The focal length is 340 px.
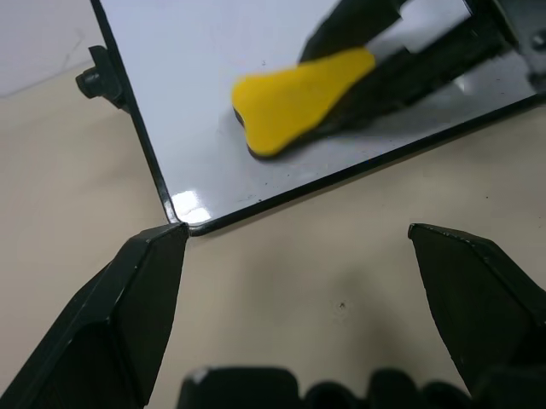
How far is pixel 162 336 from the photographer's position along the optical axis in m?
0.08

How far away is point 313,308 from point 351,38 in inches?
4.72

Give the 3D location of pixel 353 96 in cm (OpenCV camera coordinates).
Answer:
(3.3, -4.6, 13.9)

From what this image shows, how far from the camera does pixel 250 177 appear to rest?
0.17 metres

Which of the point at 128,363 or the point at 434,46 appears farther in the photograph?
the point at 434,46

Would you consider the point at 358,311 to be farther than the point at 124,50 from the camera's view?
No

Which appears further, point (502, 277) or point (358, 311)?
point (358, 311)

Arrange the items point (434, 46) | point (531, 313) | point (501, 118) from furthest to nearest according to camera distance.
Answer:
point (501, 118) > point (434, 46) > point (531, 313)

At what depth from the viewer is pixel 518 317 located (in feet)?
0.20

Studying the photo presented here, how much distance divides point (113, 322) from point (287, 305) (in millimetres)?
95

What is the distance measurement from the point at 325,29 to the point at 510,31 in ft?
0.23

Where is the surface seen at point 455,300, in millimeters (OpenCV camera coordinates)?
(44, 23, 81)

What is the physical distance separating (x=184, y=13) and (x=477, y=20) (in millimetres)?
145

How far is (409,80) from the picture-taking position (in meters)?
0.13

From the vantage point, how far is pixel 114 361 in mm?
62

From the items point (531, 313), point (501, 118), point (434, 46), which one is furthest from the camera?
point (501, 118)

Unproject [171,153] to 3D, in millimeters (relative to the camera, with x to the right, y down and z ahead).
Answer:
(-52, -27, 169)

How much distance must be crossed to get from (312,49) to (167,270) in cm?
12.0

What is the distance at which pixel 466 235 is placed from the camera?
8.2cm

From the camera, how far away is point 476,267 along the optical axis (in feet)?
0.24

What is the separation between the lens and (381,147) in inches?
6.42

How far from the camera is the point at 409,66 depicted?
127mm

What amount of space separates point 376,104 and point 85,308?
12.7 cm
